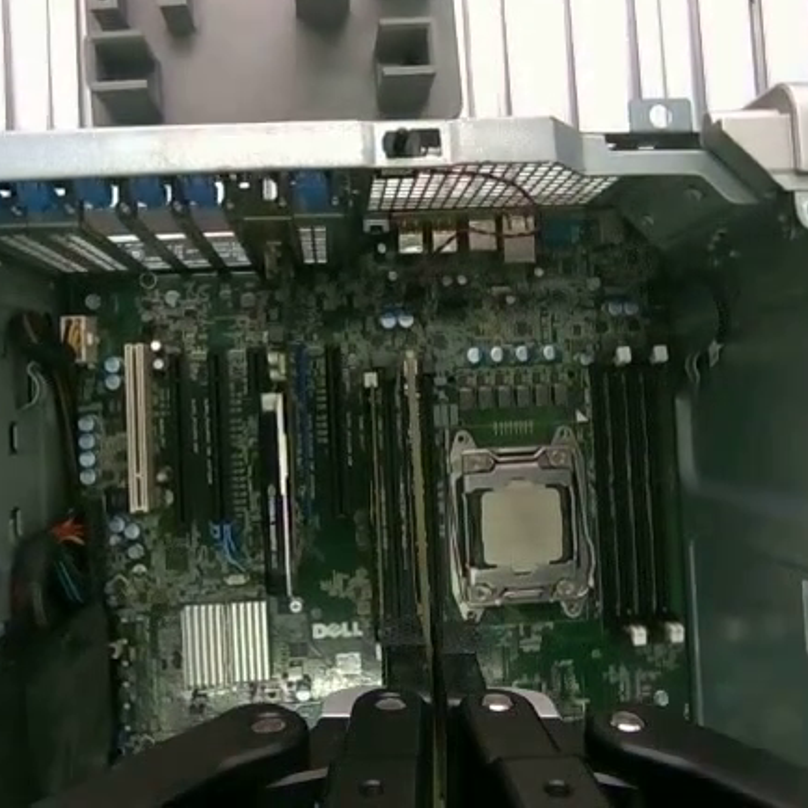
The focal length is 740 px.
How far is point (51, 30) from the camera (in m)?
0.411
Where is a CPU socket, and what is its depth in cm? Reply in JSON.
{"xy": [520, 546], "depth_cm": 39.0}
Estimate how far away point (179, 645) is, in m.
0.382
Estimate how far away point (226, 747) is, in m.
0.099
